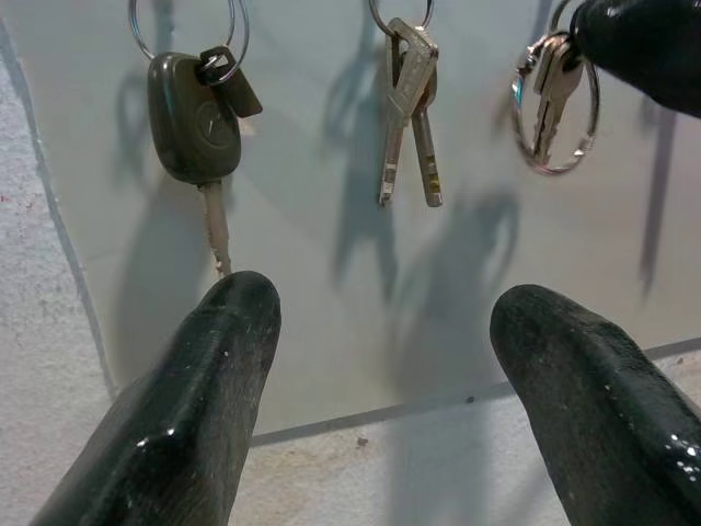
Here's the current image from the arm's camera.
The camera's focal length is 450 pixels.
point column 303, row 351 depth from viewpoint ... 19 centimetres
